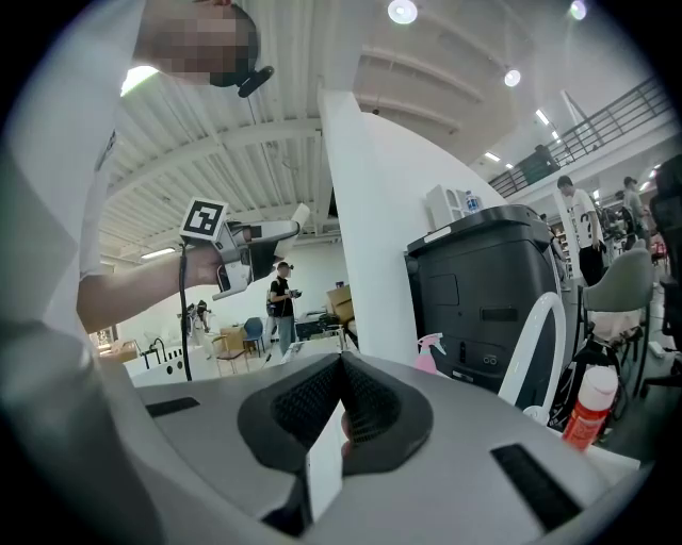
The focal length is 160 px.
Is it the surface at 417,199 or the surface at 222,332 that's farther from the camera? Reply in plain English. The farther one is the surface at 222,332.
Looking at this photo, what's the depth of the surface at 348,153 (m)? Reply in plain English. Its depth is about 0.75 m.
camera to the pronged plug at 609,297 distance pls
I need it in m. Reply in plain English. This image doesn't seem to have a pronged plug in it.
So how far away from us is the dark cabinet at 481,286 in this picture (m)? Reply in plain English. About 0.42 m from the camera.
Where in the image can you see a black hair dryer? There isn't a black hair dryer in this view.
